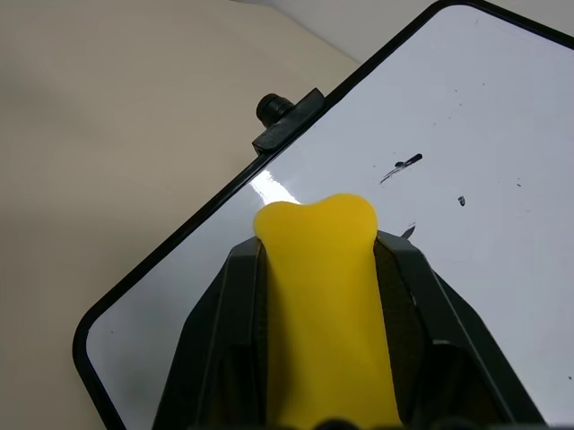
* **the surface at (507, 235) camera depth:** 10.6 cm
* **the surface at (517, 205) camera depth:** 10.9 cm
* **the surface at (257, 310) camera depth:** 7.0 cm
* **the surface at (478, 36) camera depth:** 13.6 cm
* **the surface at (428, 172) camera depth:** 11.9 cm
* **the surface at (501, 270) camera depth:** 10.3 cm
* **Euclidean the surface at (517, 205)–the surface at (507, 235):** 1.1 cm
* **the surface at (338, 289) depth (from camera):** 8.8 cm
